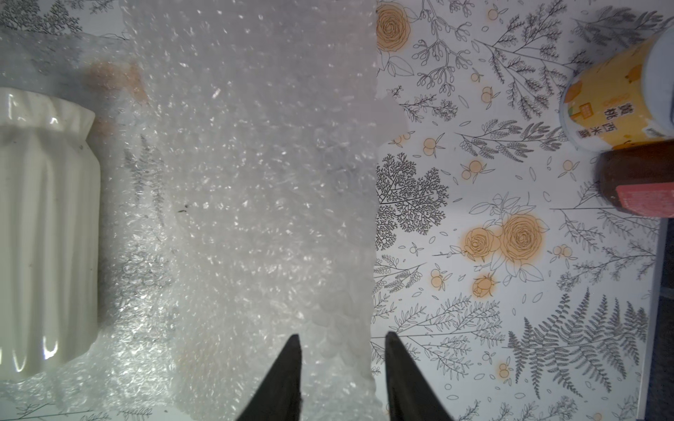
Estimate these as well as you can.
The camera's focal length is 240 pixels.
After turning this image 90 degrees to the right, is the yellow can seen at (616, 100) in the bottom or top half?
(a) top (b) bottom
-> b
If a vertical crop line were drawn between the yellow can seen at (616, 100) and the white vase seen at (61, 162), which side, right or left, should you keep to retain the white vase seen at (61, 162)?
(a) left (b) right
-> a
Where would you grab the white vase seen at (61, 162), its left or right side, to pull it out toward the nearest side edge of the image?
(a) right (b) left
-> b
